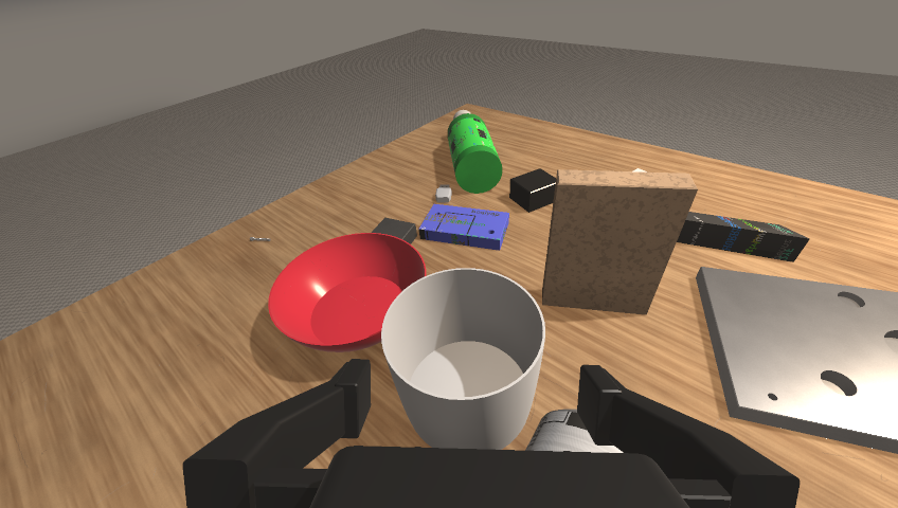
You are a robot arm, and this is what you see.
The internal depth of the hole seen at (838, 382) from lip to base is 11 mm.
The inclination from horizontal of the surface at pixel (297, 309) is 54 degrees.
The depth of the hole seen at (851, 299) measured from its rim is 5 mm.
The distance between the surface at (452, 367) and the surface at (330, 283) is 144 mm.
